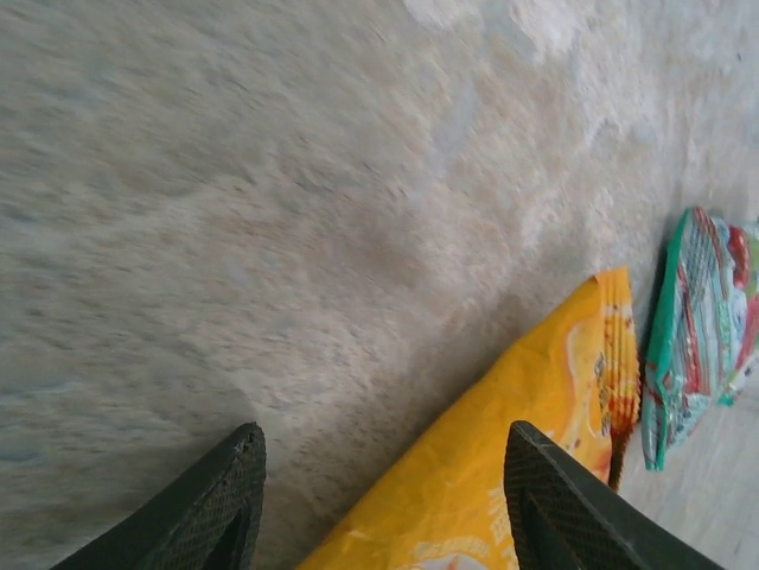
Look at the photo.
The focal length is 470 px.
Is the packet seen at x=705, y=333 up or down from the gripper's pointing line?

down

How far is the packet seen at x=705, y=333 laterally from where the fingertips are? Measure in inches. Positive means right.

6.0

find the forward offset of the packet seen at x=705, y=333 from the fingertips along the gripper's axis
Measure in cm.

11.5

